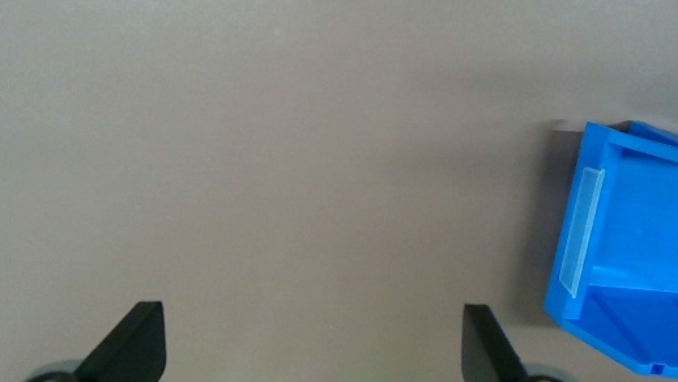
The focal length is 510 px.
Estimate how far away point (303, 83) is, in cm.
59.6
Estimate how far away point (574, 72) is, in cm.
58.3
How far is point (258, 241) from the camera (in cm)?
64.8
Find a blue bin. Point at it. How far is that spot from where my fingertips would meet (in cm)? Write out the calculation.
Where the fingertips would meet: at (314, 337), depth ≈ 16.4 cm
Blue bin: at (653, 283), depth ≈ 64.8 cm
Ahead = object depth − fingertip depth = 64.8 − 16.4 = 48.4 cm
Right of the fingertips ≈ 40.7 cm
Down from the fingertips ≈ 11.5 cm
Total distance = √(ahead² + right² + down²) = √(48.4² + 40.7² + 11.5²) = 64.3 cm
